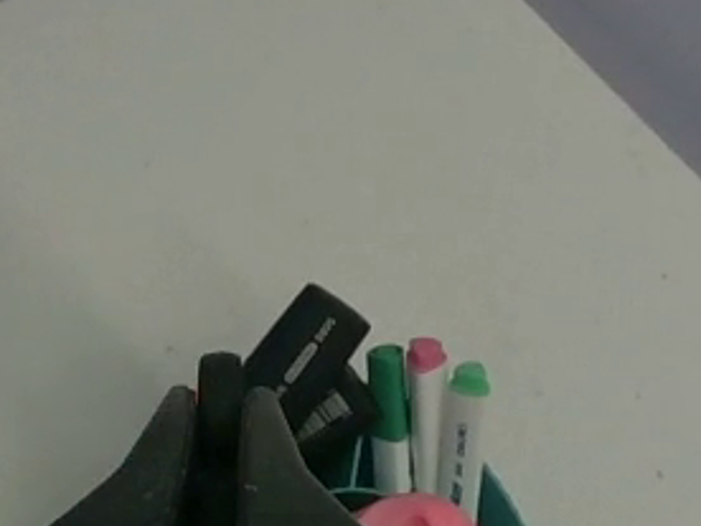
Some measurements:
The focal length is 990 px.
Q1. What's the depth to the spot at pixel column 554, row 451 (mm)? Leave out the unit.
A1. 458

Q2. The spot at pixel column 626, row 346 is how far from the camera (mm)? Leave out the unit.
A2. 501

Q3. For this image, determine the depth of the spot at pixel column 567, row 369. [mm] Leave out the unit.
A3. 481

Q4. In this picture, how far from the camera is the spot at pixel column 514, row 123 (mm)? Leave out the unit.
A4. 541

